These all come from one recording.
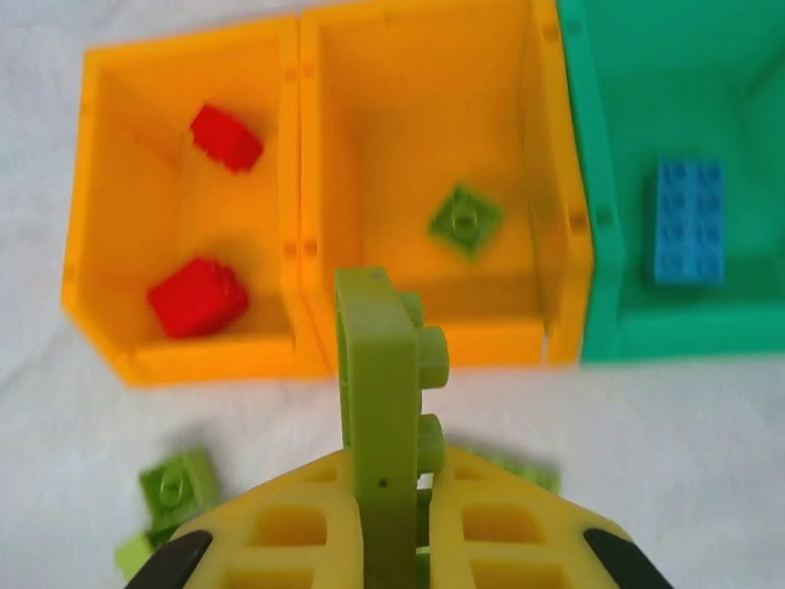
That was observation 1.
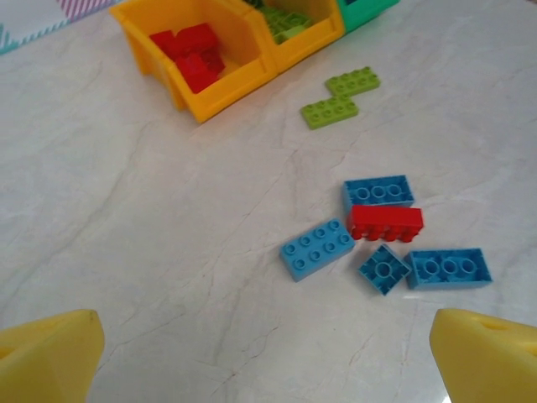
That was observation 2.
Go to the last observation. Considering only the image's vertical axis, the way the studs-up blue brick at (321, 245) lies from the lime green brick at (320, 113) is down.
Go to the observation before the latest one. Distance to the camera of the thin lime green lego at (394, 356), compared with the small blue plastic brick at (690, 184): closer.
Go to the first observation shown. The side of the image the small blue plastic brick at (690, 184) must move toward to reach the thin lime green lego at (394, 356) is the left.
